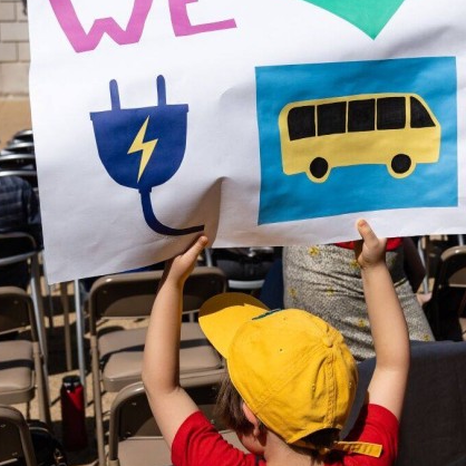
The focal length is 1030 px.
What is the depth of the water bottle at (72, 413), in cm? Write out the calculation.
Opposite edges: (69, 375), (75, 452)
Real span ~ 35.7 cm
Span in pixels = sqrt((75 - 69)**2 + (452 - 375)**2) = 77 px
Depth = focal length * real span / span in pixels = 1030 * 35.7 / 77 = 477.5 cm
